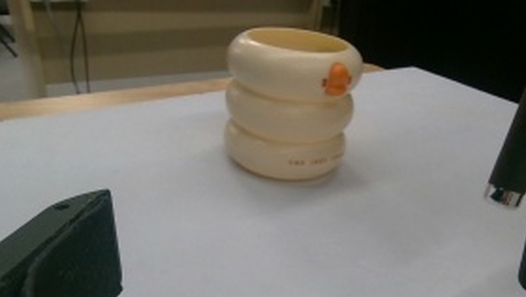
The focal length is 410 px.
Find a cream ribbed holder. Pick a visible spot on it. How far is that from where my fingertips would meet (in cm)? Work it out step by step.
Where the fingertips would meet: at (312, 205), depth ≈ 11.2 cm
Cream ribbed holder: at (293, 66), depth ≈ 27.2 cm
Forward = object depth - fingertip depth = 27.2 - 11.2 = 16.0 cm
Right of the fingertips ≈ 0.2 cm
Down from the fingertips ≈ -8.9 cm
Straight-line distance = sqrt(forward^2 + right^2 + down^2) = sqrt(16.0^2 + 0.2^2 + (-8.9)^2) = 18.3 cm
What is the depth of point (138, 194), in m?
0.289
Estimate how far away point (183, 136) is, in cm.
37.4
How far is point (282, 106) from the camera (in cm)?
28.9
